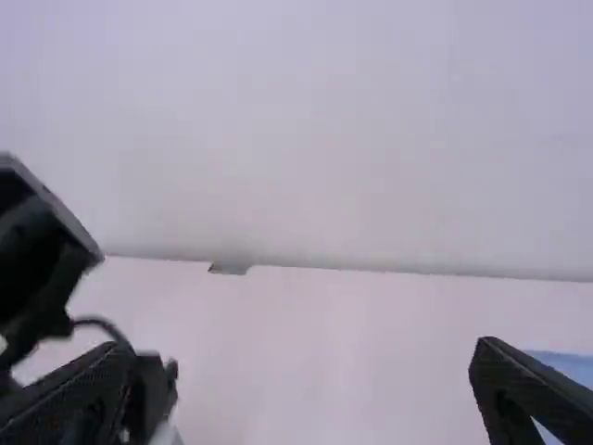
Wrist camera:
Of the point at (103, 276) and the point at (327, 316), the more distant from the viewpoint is the point at (103, 276).
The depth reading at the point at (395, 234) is 0.56 meters.
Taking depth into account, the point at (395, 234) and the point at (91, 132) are 0.51 meters apart.
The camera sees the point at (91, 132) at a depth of 0.58 meters.
